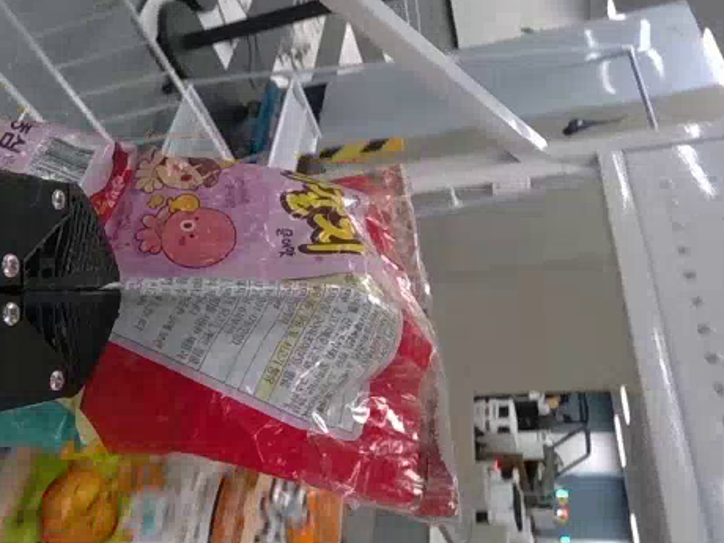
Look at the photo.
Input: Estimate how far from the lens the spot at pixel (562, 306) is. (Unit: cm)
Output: 197.0cm
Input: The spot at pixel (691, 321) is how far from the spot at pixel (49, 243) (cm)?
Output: 28.4cm
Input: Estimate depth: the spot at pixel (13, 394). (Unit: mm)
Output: 133mm
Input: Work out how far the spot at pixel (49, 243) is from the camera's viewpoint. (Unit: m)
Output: 0.142m
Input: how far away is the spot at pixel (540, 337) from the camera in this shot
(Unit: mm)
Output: 2102mm
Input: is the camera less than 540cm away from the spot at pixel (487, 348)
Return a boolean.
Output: true
